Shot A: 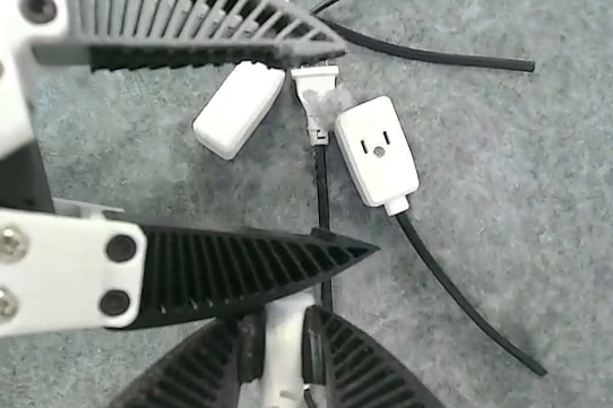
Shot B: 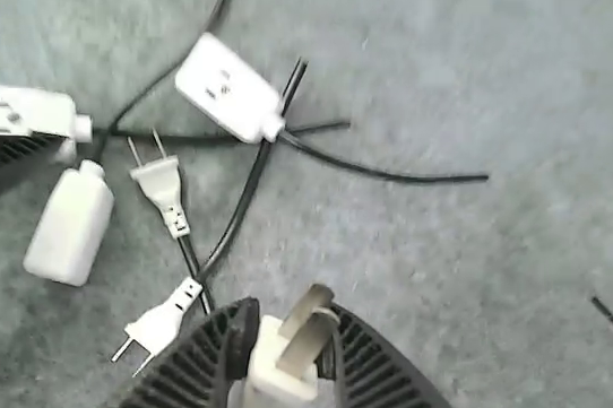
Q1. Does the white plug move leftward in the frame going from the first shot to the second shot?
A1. yes

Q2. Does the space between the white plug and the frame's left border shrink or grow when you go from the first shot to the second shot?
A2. shrink

